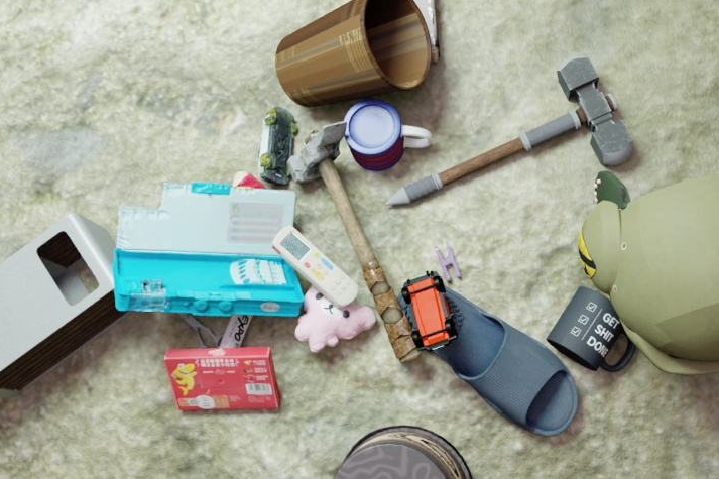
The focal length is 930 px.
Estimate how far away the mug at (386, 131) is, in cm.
120.5
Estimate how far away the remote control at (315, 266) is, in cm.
115.2
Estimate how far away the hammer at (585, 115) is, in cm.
120.4
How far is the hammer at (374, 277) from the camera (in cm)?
116.5
